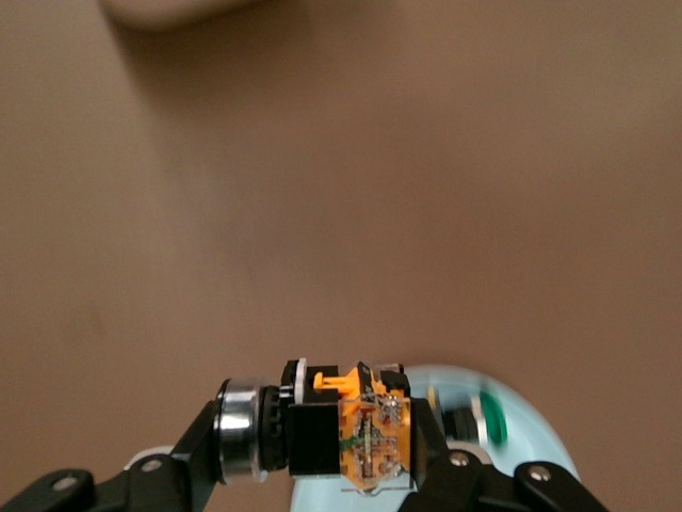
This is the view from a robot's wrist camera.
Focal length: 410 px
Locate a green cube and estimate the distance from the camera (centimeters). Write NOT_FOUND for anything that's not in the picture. NOT_FOUND
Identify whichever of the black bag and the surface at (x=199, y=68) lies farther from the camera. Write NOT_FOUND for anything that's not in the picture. NOT_FOUND
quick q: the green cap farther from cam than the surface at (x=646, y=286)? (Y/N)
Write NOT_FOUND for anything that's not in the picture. N
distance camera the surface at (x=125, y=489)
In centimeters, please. 10.3
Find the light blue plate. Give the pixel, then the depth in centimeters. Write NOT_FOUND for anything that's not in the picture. (x=537, y=427), 26.6 centimetres
